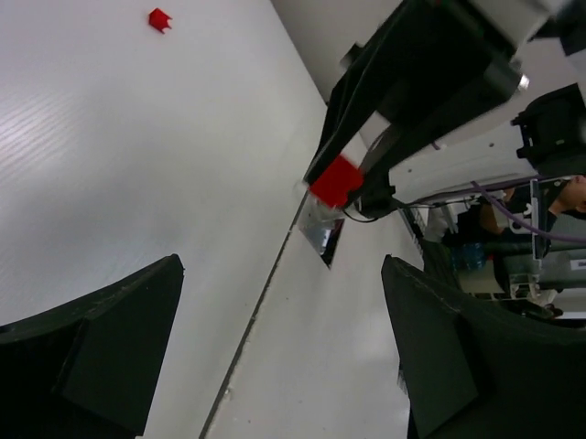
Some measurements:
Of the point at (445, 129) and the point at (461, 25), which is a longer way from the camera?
The point at (445, 129).
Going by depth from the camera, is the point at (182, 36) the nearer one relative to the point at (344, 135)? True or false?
False.
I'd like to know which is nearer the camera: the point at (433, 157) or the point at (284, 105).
The point at (433, 157).
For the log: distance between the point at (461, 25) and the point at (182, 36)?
0.415 m.
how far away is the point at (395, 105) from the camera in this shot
0.241 m.
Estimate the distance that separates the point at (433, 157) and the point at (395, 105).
0.332 m.
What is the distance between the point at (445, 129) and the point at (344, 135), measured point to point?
0.059 m.
